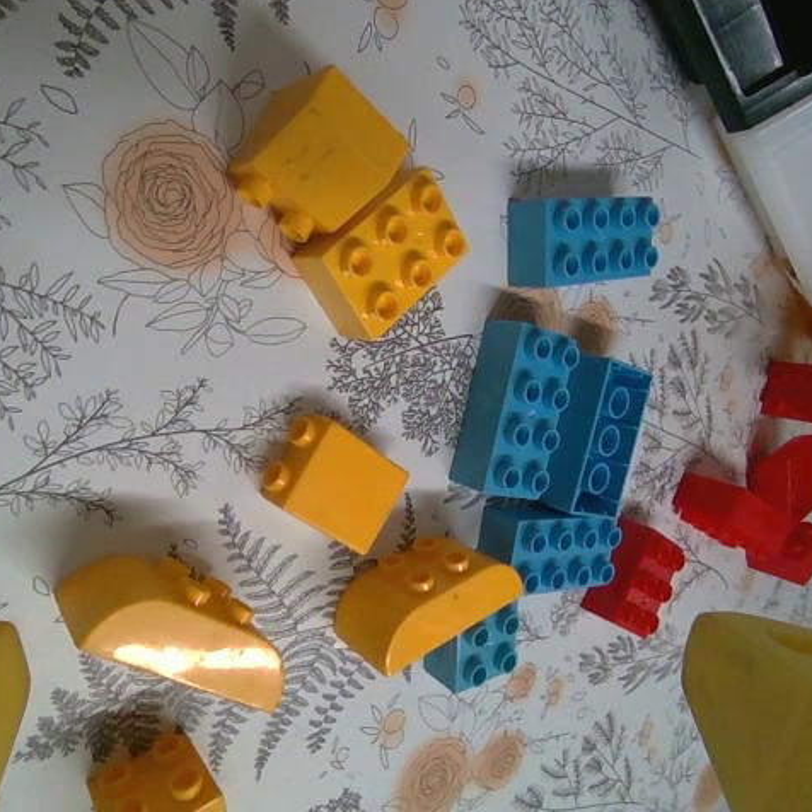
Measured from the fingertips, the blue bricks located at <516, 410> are 6.5in away.
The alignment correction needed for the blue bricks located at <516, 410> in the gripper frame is 2.4in to the right and 1.4in down.
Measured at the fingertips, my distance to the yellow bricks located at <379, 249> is 5.2in.
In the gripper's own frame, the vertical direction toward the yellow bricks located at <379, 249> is up.
